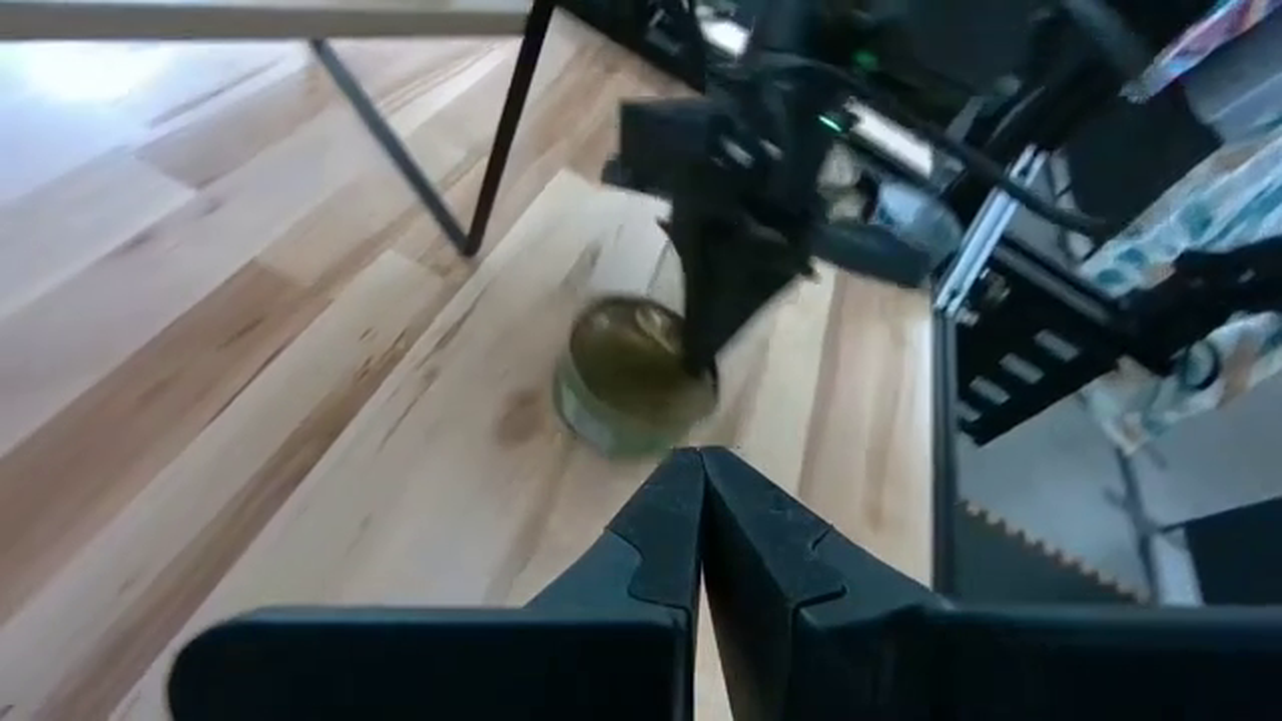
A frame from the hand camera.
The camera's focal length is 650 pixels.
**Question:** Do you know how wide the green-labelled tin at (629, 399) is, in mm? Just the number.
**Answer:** 79

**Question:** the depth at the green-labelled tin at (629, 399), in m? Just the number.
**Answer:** 0.319

